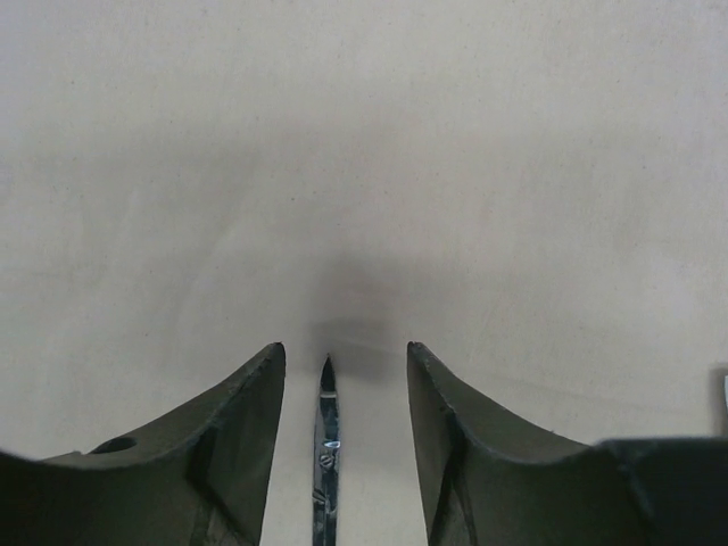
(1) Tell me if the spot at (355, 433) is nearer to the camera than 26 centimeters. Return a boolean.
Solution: true
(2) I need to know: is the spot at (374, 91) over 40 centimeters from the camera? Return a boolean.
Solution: false
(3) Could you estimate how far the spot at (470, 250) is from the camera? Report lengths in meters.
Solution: 0.167 meters
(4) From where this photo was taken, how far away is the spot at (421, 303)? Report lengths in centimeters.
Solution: 17.0 centimeters
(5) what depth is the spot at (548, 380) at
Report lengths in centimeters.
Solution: 17.6 centimeters
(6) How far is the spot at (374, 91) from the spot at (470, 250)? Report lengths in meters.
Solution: 0.067 meters
